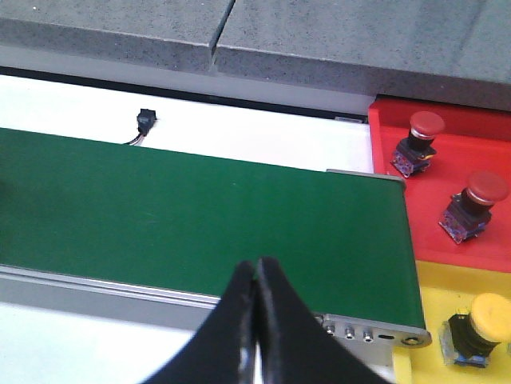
Operator: Should a person facing the camera turn left to look at the red button located at (487, 184)?
Robot: yes
Operator: Someone directly behind the camera, looking where it looks, wants to face the yellow tray located at (449, 287). Should they turn left or right?
Robot: right
Operator: Which way should the wrist camera pan, right or left, to push the red button located at (487, 184) out of the image soonest?
Robot: left
